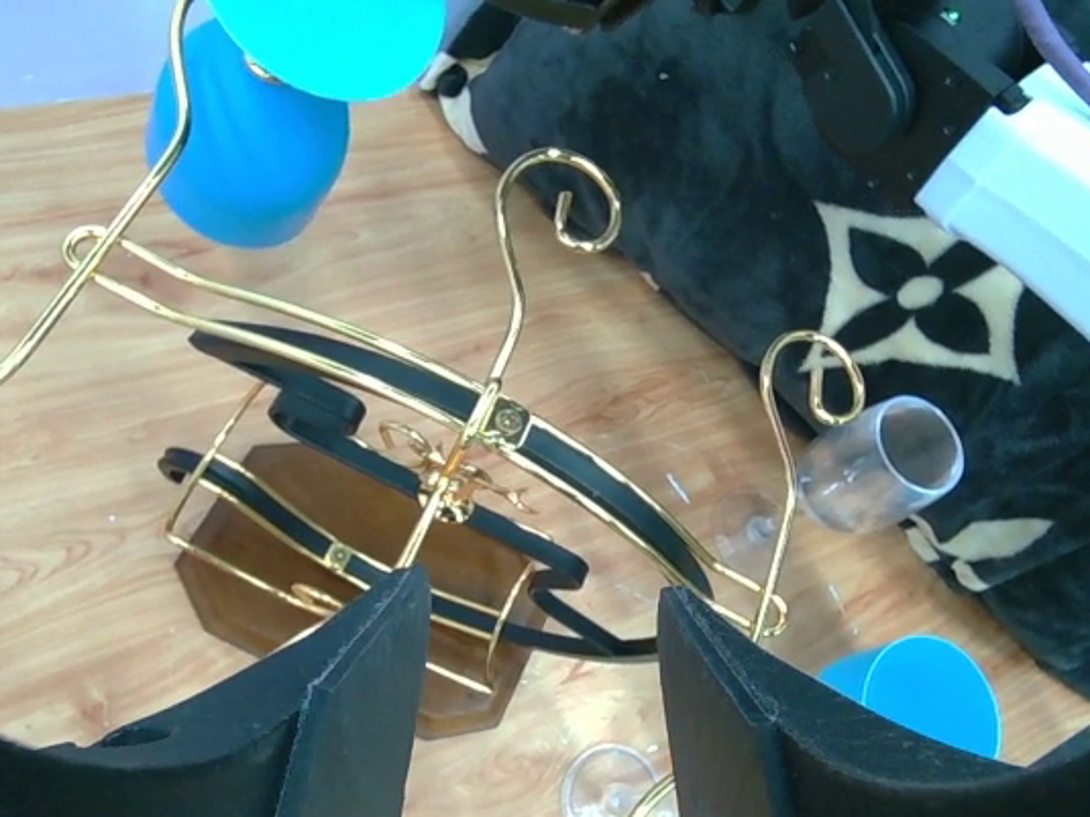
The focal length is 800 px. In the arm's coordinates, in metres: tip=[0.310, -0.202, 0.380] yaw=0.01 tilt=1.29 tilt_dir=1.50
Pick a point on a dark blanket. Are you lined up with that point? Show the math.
Dark blanket: pixel (754, 225)
Going straight down, the gripper lands at: (377, 757)
Error right in the picture ≈ 0.186 m
Error up in the picture ≈ 0.311 m
Picture right, in the arm's axes = (cos(yaw), sin(yaw)) = (cos(0.01), sin(0.01)) = (1.000, 0.010)
Picture up, in the arm's axes = (-sin(yaw), cos(yaw)) = (-0.010, 1.000)
Move = error right × picture right + error up × picture up = 0.186 × (1.000, 0.010) + 0.311 × (-0.010, 1.000) = (0.183, 0.313) m
Target = tip + move = (0.310, -0.202) + (0.183, 0.313) = (0.493, 0.111) m
Length of the move = √(0.183² + 0.313²) = 0.363 m
Lined up (within 0.02 m)? 0.363 ≥ 0.02, so no
